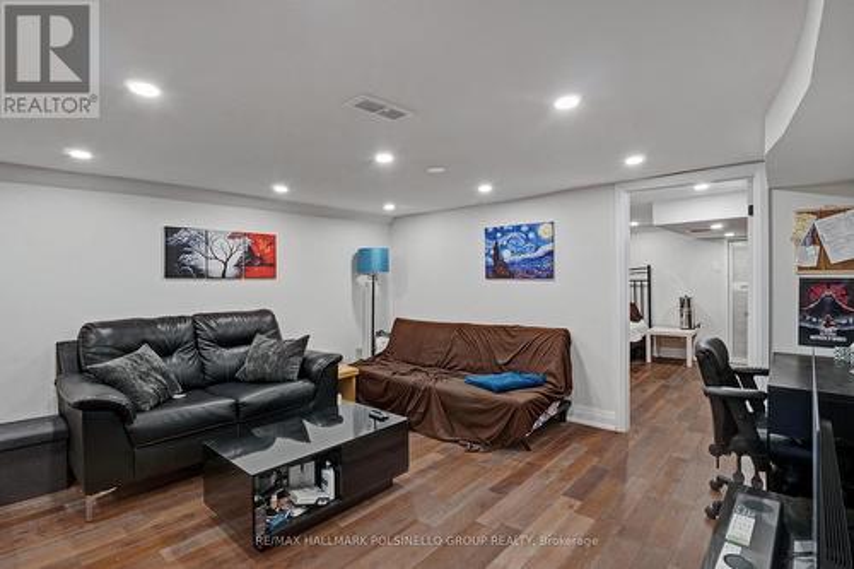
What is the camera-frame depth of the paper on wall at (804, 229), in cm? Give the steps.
Edge pixels: (802, 211), (802, 243)
Actual size parallel to the image plane ≈ 21.8 cm
Size in pixels = 243 − 211 = 32 px
Focal length ≈ 430 px
Distance = focal length × actual size ÷ size in pixels = 430 × 21.8 ÷ 32 = 292.9 cm
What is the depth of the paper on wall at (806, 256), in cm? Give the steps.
Edge pixels: (795, 256), (819, 256)
Actual size parallel to the image plane ≈ 15.9 cm
Size in pixels = 819 − 795 = 24 px
Distance = focal length × actual size ÷ size in pixels = 430 × 15.9 ÷ 24 = 284.9 cm
